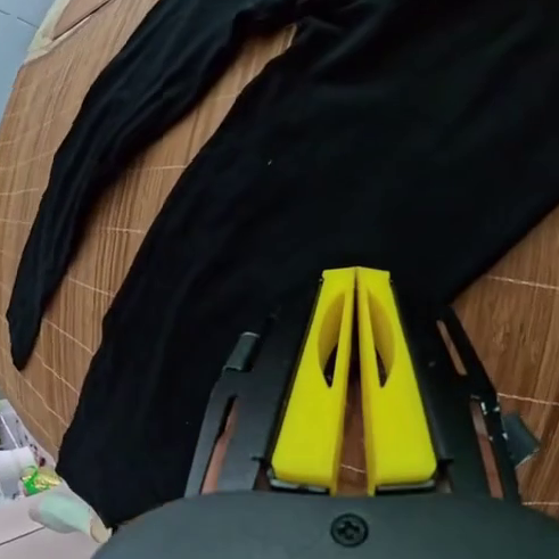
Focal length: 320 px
What's the camera depth reading for the surface at (229, 38)? Reply in plain English. Answer: 26.4 cm or so.
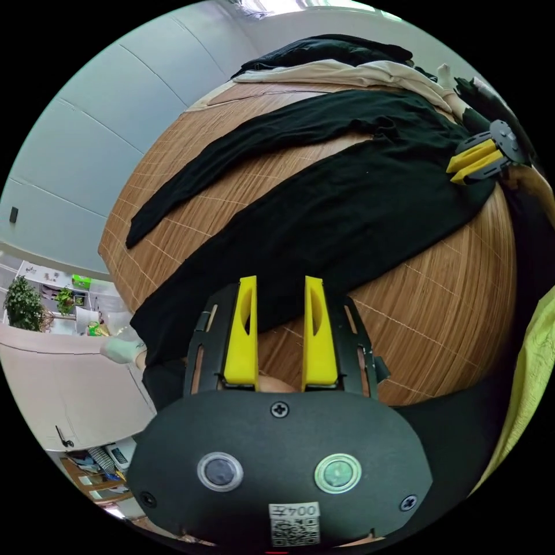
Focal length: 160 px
What's the camera depth reading for the surface at (249, 239)? Reply in plain English. Answer: 26.5 cm or so.
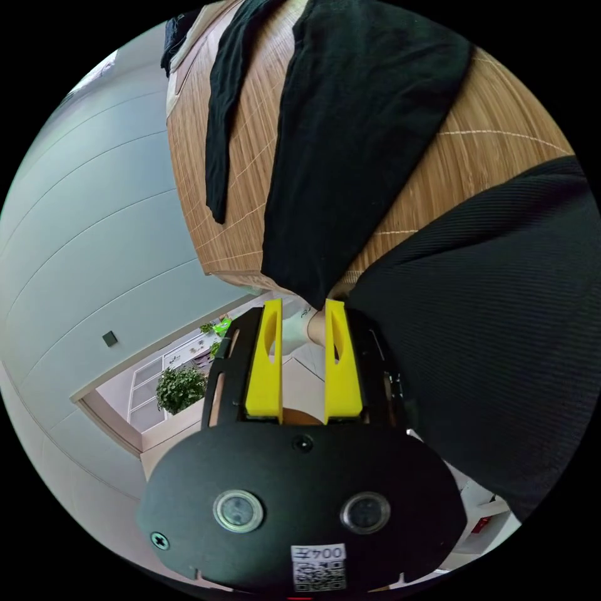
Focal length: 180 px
What's the camera depth reading for the surface at (315, 223)? Reply in plain English. Answer: 23.2 cm or so.
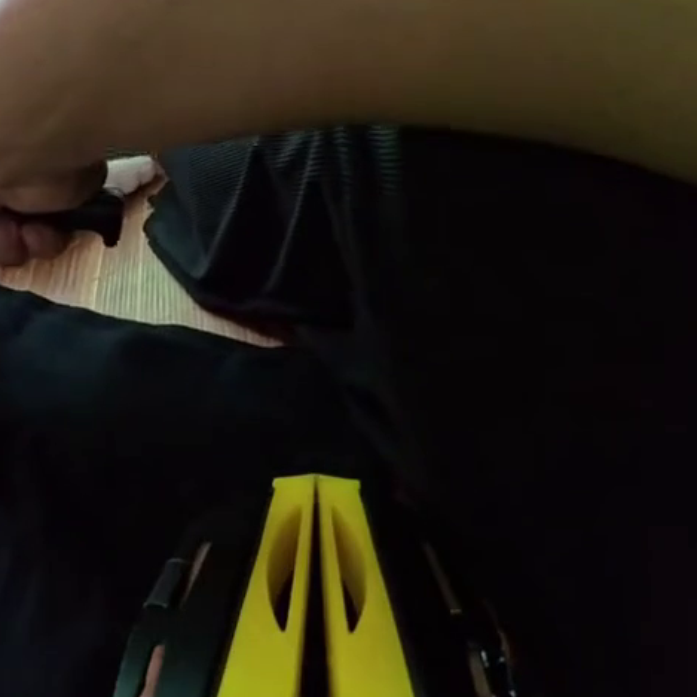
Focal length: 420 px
What's the camera depth reading for the surface at (119, 555)? Reply in plain English. Answer: 19.3 cm or so.
